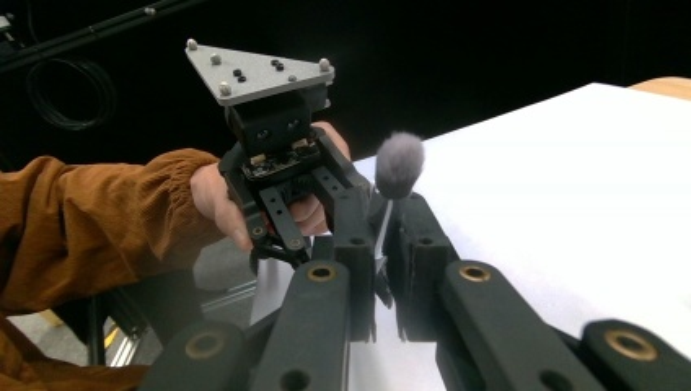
How far into the scene is pixel column 636, row 281, counting from the camera? Reply in plain English.
=> Around 0.227 meters.
how far apart pixel column 636, row 281 and pixel column 220, row 264
Reply in plain English.
=> About 1.653 meters.
Is pixel column 528, row 336 less than 0.09 meters from the camera?
=> Yes
Report the depth difference of pixel column 165, row 137 with respect to pixel column 483, row 176. Reply in plain English.
=> Roughly 0.526 meters farther from the camera.
is pixel column 473, row 109 more distant from the lens than pixel column 220, row 264
=> No
please estimate depth for pixel column 124, row 338
Reply in plain English.
=> Depth: 1.387 meters.
Pixel column 124, row 338 from pixel column 528, row 336, distance? Reply in plain English.
=> I get 1.697 meters.
Measure the straight-line distance from pixel column 473, row 109 to pixel column 165, row 137. Reply in plain English.
=> It comes to 0.778 meters.
